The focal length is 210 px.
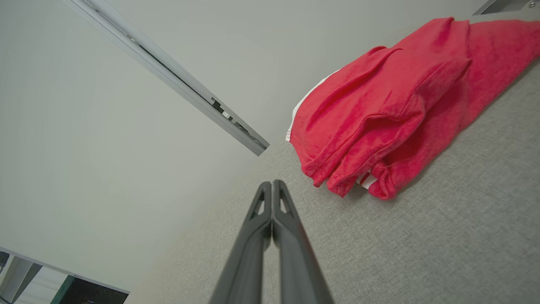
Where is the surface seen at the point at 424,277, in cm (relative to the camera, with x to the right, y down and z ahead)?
(10.6, 7.5, 14.0)

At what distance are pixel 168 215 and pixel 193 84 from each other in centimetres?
53.1

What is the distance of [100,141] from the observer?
72.0cm

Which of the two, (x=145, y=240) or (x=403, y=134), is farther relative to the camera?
(x=145, y=240)

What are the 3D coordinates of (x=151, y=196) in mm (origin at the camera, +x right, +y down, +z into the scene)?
(-476, 112, 824)

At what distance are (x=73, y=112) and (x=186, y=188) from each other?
44.9 cm

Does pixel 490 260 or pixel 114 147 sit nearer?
pixel 490 260

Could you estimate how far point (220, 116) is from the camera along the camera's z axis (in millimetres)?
728

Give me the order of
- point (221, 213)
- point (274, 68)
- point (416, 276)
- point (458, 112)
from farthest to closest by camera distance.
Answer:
point (274, 68) > point (221, 213) > point (458, 112) > point (416, 276)

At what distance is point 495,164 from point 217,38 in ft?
2.314

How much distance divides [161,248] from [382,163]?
3.299ft

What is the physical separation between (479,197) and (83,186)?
1.077 meters

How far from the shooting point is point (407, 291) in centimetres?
14.2

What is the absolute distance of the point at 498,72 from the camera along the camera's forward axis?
17.6 cm

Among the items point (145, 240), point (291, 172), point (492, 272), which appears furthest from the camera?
point (145, 240)

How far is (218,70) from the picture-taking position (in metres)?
0.670

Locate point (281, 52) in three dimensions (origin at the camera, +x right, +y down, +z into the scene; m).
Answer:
(0.033, -0.367, 0.655)

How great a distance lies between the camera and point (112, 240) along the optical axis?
891mm

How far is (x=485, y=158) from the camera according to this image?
0.510 feet

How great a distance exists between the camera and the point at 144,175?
0.787 metres

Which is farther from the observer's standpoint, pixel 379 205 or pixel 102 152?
pixel 102 152

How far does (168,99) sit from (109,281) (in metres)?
0.942
